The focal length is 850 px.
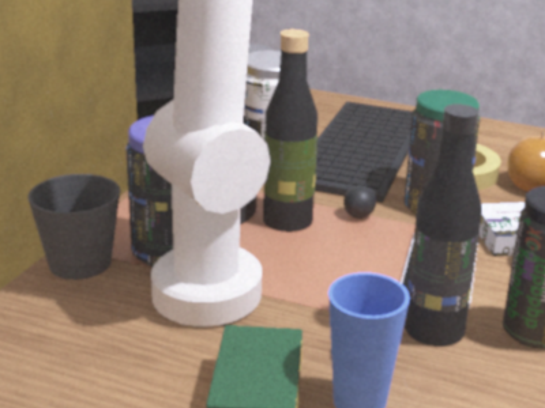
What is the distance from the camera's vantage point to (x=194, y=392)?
2.478 feet

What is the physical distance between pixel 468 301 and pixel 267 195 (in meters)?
0.29

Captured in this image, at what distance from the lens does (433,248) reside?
2.512 ft

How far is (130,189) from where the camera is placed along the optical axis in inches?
35.59

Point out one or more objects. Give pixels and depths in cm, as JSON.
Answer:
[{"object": "cup", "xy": [76, 234], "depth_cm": 87.3}, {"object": "keyboard", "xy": [363, 148], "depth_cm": 117.8}]

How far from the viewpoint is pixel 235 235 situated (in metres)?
0.83

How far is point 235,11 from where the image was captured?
0.72 meters

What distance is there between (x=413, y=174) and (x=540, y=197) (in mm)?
267

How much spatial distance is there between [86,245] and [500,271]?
442 millimetres

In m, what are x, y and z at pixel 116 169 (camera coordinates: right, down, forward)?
(-0.281, -0.064, 1.584)

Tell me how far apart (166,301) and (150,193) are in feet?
0.38

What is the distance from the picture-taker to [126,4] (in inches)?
58.90

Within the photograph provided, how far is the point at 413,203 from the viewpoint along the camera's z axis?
3.394ft

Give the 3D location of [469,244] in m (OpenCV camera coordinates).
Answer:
(0.178, 0.037, 0.764)

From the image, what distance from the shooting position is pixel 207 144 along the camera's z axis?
29.44 inches

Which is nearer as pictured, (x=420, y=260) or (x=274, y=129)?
(x=420, y=260)
